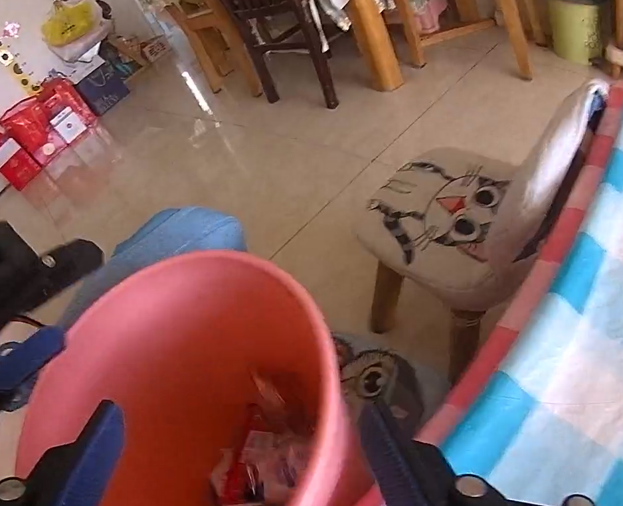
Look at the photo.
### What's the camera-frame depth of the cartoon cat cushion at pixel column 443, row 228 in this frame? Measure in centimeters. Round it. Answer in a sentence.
Its depth is about 52 cm.

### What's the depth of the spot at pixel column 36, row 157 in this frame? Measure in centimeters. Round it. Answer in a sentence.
Its depth is about 226 cm.

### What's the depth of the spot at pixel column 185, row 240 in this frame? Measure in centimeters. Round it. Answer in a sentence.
Its depth is about 39 cm.

